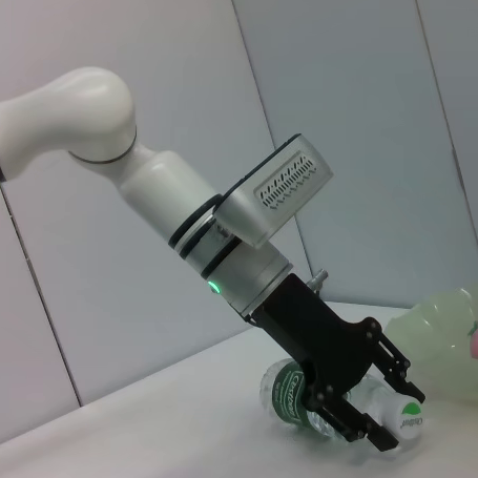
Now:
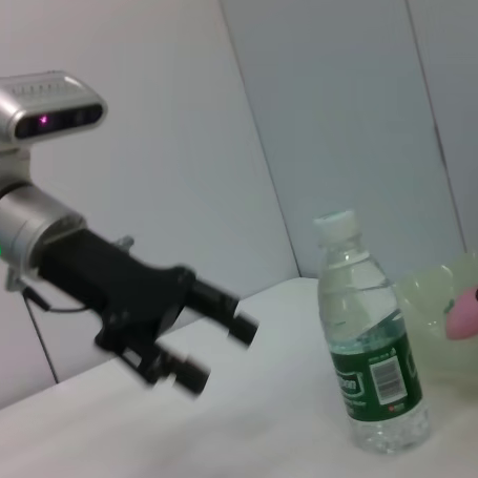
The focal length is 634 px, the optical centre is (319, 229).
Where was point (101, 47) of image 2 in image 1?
[124, 79]
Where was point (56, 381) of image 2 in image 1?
[80, 405]
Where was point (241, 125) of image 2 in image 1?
[258, 153]
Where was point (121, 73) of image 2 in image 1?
[143, 103]
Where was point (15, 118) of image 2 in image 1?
moved
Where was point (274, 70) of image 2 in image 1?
[292, 100]
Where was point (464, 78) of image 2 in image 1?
out of view
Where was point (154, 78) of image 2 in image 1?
[175, 108]
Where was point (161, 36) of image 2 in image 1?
[181, 68]
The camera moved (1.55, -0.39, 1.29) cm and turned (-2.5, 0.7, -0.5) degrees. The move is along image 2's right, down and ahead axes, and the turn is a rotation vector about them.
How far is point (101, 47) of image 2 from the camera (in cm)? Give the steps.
Same point in image 1: (124, 79)
Lens distortion: small
Corrected for the turn = (124, 79) rotated by (2.5, -0.7, 0.5) degrees = (115, 47)
Disparity in x = 115 - 101 = 14 px
Pixels from centre = 115 - 319 = -204 px
Depth = (focal length * move right - pixels from centre * move ahead) / disparity = (634 * 1.55 - (-204) * 1.29) / 14 = (982.7 - (-263.16)) / 14 = 1245.86 / 14 = 89.0 cm
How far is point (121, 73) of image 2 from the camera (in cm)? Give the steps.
Same point in image 1: (143, 103)
Lens distortion: small
Corrected for the turn = (143, 103) rotated by (2.5, -0.7, 0.5) degrees = (134, 72)
Disparity in x = 134 - 121 = 13 px
Pixels from centre = 134 - 319 = -185 px
Depth = (focal length * move right - pixels from centre * move ahead) / disparity = (634 * 1.55 - (-185) * 1.29) / 13 = (982.7 - (-238.65)) / 13 = 1221.35 / 13 = 93.9 cm
